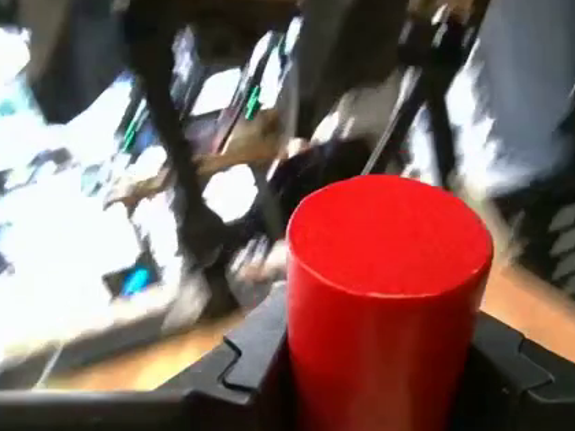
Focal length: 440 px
> please estimate depth for the point at column 483, row 400
Report lengths in cm. Round it. Leave out the unit.
7
> please estimate depth for the point at column 456, row 152
Report lengths in cm. Round it. Leave out the unit.
60
> please estimate depth for the point at column 162, row 337
Report lengths in cm. Round it. Leave out the unit.
63
